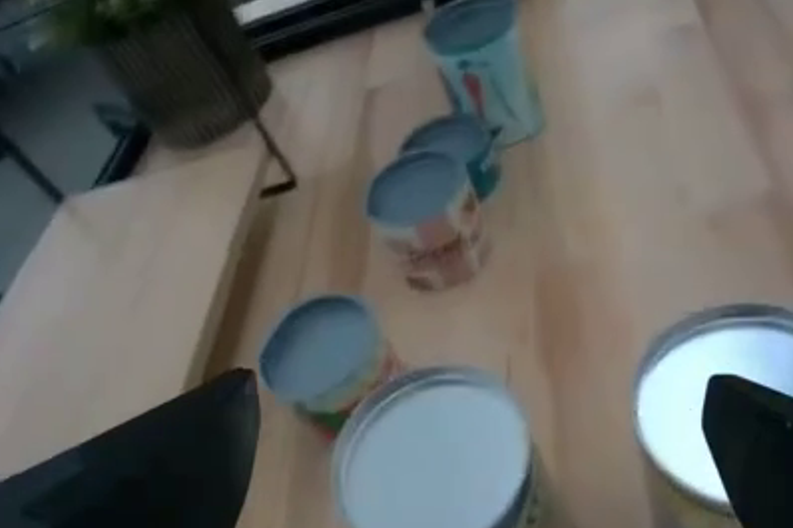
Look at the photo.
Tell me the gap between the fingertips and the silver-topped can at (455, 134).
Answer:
Around 0.346 metres
